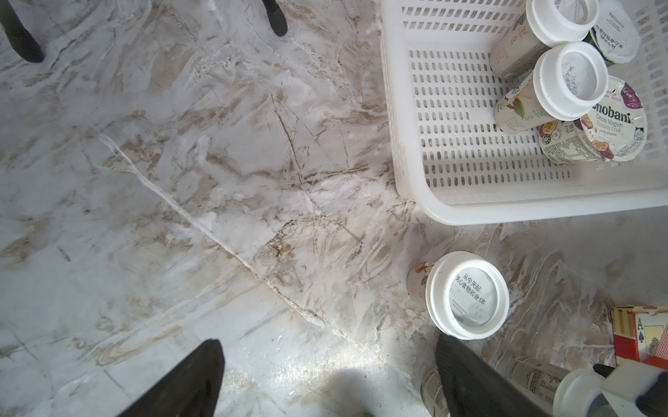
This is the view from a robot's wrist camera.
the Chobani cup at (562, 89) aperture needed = 61 millimetres
